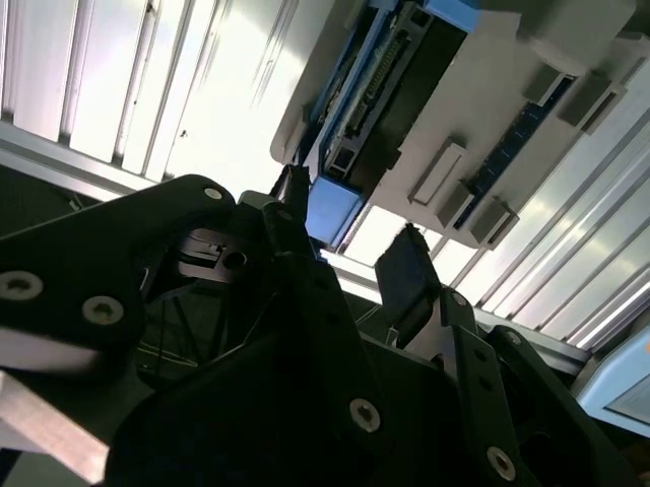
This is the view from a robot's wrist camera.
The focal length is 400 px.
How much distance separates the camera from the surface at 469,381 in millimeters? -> 83mm
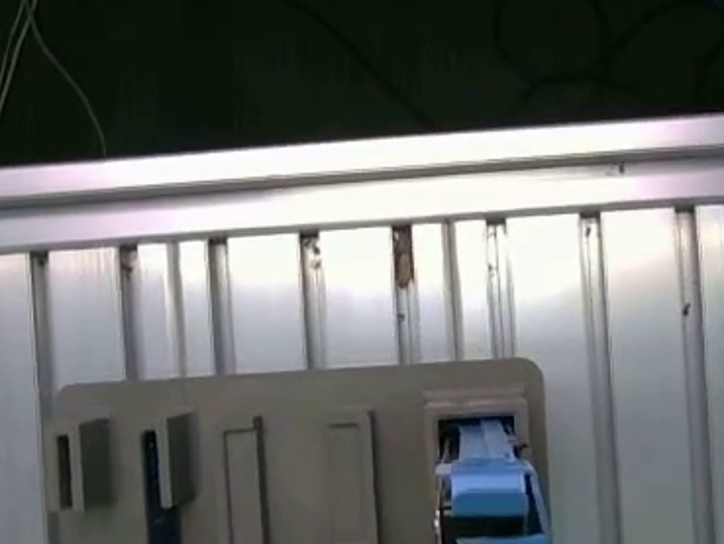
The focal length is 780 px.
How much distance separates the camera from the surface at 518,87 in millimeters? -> 1164mm
